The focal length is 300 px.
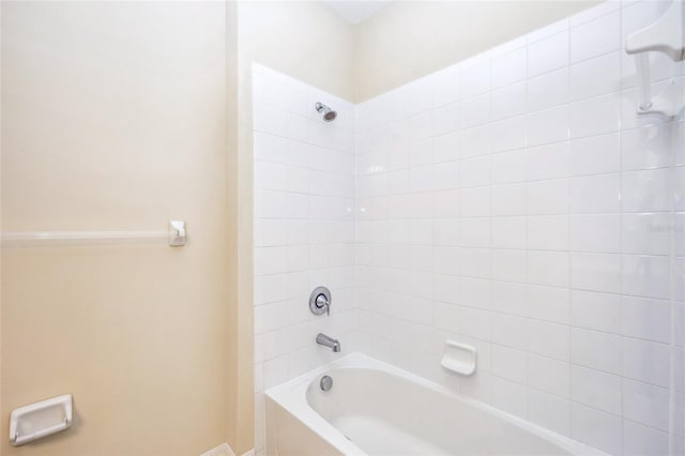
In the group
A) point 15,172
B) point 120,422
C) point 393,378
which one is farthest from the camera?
point 393,378

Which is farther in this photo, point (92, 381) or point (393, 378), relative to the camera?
point (393, 378)

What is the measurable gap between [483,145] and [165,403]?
1.88 metres

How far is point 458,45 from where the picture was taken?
1506 mm

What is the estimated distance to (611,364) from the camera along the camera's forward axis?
3.60 feet

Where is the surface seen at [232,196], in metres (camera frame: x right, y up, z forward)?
(-0.55, 0.16, 1.48)

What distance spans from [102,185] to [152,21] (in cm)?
76

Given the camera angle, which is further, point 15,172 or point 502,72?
point 502,72

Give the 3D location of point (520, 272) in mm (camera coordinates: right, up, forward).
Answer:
(777, -194, 1299)

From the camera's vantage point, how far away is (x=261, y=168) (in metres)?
1.50

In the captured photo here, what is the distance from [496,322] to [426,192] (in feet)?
2.35

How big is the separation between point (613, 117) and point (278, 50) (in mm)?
1527

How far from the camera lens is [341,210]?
6.17 feet

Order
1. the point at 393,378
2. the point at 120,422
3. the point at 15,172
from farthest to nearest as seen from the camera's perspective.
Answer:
the point at 393,378 > the point at 120,422 > the point at 15,172

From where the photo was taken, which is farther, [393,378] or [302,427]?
[393,378]

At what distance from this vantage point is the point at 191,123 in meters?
1.42

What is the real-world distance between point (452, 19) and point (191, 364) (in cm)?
215

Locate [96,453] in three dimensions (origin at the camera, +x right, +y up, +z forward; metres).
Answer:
(-0.97, -0.89, 1.18)

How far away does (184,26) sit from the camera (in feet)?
4.61

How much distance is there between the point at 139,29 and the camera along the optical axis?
1.28 metres

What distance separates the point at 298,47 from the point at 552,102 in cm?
131

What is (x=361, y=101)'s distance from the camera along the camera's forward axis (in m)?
1.95

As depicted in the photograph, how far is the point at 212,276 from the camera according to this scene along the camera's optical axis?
4.88 ft
